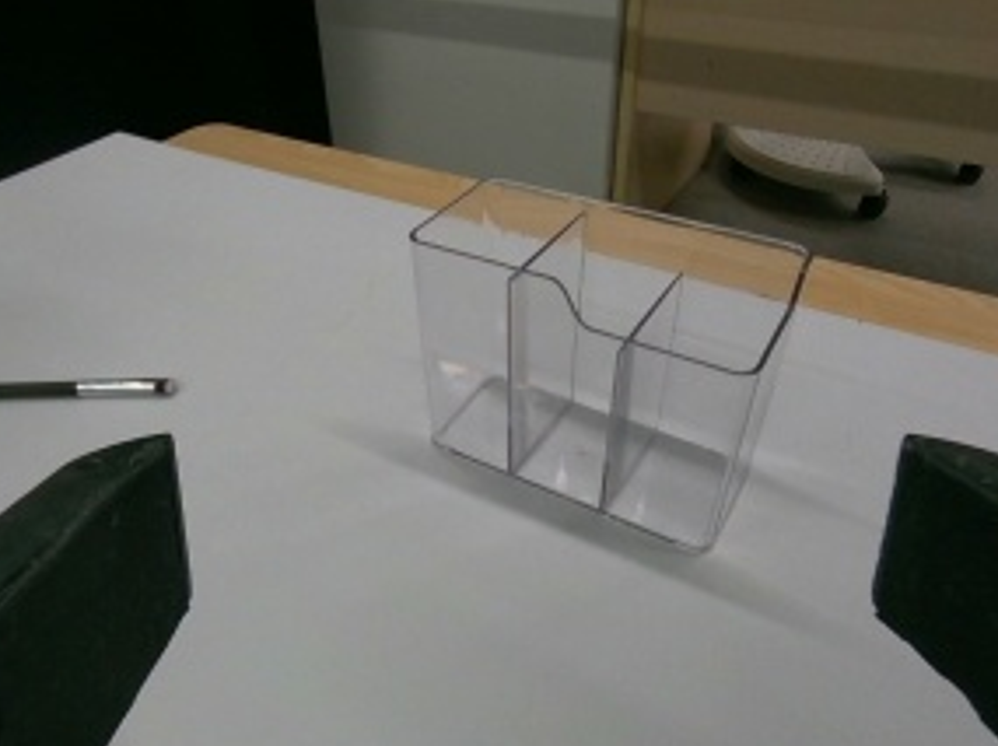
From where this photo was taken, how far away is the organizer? 31.0 cm
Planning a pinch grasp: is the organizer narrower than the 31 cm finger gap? yes
